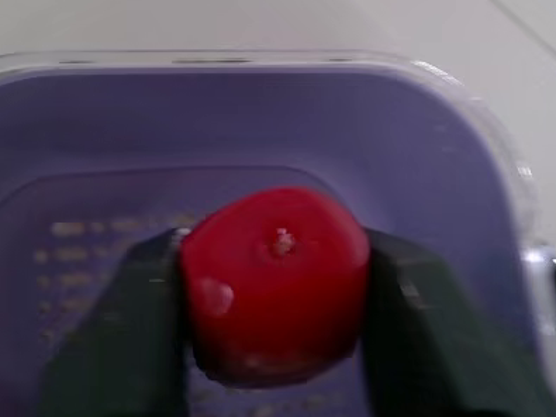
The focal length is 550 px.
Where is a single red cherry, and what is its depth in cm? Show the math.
Pixel: (276, 282)
Edges: (264, 191), (296, 383)
Span in the image = √((296 − 264)² + (383 − 191)²) = 195 px
Actual span ≈ 2.9 cm
Depth = focal length × actual span / span in the image = 550 × 2.9 / 195 = 8.2 cm
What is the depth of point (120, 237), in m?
0.169
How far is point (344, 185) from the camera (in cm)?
18.3
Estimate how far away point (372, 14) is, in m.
0.230
